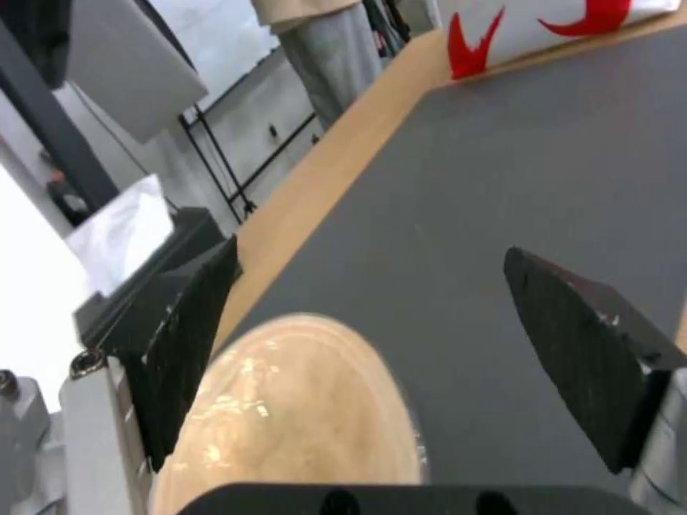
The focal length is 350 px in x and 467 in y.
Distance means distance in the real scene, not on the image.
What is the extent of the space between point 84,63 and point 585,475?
1.899 m

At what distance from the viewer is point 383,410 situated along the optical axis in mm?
184

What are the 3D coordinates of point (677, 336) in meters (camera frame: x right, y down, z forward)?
(0.199, 0.036, 0.203)

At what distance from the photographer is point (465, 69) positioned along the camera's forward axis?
57.9 centimetres

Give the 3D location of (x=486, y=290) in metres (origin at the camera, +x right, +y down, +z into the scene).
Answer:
(0.122, 0.021, 0.292)

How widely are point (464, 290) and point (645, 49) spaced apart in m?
0.320

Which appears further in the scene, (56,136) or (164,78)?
(164,78)

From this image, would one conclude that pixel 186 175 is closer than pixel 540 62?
No

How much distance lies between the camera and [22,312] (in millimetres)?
504

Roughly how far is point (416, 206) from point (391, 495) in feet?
1.271

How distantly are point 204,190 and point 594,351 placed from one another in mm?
2981

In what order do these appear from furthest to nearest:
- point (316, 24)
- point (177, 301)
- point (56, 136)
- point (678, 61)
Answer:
point (316, 24) → point (56, 136) → point (678, 61) → point (177, 301)

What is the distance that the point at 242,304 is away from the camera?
0.487 m

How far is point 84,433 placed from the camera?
6.2 centimetres

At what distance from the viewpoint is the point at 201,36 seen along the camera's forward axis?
2.466 metres

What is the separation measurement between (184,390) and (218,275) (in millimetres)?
31

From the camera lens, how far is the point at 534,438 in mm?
207

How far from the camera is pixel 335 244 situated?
460mm

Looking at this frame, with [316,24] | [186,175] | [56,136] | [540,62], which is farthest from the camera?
[186,175]

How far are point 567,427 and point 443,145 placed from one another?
0.340 metres

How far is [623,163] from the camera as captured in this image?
305 millimetres

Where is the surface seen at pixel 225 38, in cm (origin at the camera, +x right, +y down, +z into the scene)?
(-86.1, -120.9, 255.1)
